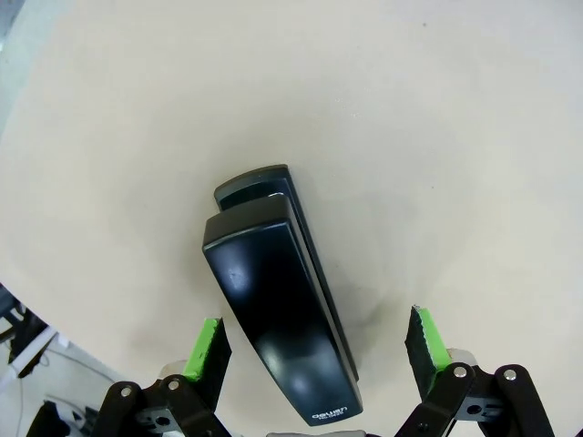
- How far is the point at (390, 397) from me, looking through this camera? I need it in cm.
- 17.7 centimetres.
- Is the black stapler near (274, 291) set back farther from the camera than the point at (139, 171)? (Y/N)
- N.
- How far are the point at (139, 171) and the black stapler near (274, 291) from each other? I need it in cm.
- 8.7 centimetres.
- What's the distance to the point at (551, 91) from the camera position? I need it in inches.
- 5.0 inches.
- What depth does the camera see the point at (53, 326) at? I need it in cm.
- 16.2 centimetres.
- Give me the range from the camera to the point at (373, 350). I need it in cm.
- 16.6 centimetres.
